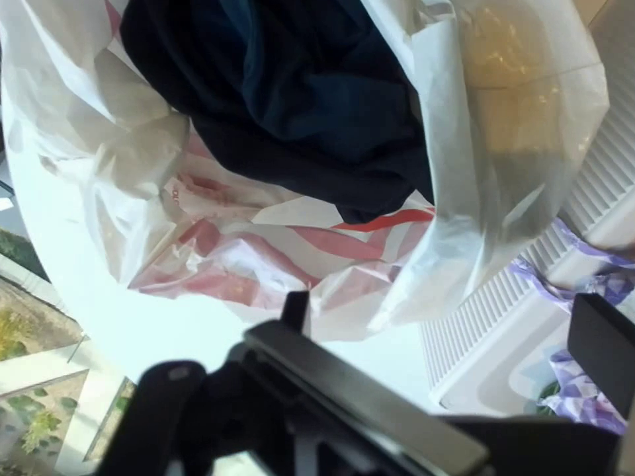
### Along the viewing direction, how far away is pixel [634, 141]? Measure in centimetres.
It's about 27.2 centimetres away.

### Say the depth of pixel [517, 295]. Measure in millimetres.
Its depth is about 331 millimetres.

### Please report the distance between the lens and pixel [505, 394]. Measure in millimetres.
Somewhere near 390 millimetres.

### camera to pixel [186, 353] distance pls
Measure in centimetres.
63.4 centimetres, roughly.

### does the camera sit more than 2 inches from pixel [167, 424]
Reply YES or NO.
YES.

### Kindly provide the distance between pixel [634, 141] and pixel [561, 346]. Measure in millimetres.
It comes to 159 millimetres.

